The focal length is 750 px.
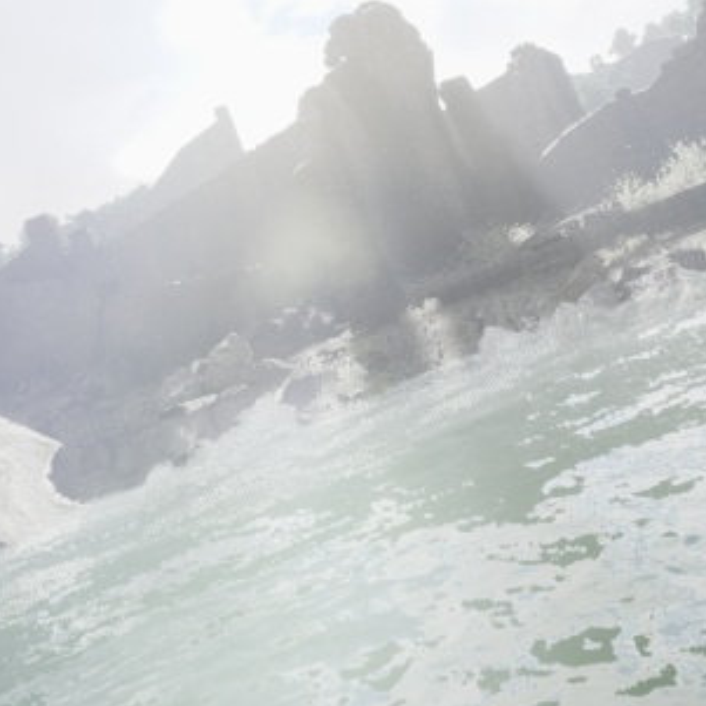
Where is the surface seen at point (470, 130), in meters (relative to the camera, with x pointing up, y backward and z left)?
(7.28, -24.56, -3.71)

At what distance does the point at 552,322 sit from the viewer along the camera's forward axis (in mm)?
9964

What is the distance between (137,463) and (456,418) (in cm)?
771

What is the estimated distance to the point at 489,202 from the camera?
82.3 ft

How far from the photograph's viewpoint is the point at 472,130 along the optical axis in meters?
24.6

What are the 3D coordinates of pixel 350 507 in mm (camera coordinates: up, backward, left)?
(-1900, -9383, 64)

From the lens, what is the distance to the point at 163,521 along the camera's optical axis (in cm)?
1118

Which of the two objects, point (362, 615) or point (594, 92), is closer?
point (362, 615)

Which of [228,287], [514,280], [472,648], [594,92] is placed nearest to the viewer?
[472,648]

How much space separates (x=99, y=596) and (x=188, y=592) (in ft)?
4.75

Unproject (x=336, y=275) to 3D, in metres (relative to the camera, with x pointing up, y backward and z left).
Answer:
(1.72, -16.36, 0.41)

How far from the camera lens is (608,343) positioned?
28.6 feet

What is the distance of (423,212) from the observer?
64.9ft

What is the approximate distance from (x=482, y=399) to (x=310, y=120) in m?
9.43

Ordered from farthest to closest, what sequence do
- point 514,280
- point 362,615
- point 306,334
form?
point 306,334 > point 514,280 > point 362,615

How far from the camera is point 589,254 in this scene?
12.0 m

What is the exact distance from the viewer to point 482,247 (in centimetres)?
1756

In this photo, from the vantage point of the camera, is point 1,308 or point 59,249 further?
point 59,249

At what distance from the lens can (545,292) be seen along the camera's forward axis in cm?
1214

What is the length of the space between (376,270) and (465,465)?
8.61 meters

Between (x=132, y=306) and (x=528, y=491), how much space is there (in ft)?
56.7

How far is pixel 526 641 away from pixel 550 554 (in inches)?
45.9

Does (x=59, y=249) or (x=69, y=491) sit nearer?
(x=69, y=491)
